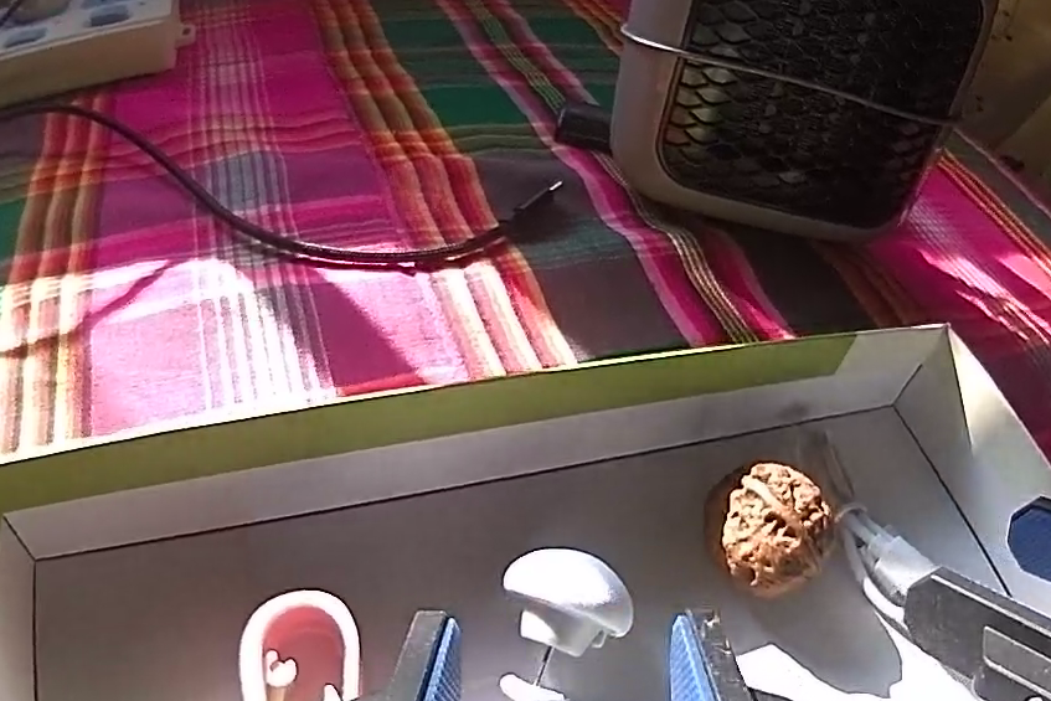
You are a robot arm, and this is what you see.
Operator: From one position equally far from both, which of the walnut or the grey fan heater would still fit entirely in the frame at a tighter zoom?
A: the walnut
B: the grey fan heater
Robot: A
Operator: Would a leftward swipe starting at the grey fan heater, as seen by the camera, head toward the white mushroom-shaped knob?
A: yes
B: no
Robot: A
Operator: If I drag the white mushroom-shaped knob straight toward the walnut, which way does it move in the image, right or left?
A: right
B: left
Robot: A
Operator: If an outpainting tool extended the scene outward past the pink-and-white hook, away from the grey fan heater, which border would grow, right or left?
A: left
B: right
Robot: A
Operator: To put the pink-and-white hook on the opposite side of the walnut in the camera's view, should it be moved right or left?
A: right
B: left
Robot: A
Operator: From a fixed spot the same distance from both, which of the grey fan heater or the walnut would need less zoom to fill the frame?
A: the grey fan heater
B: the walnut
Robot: A
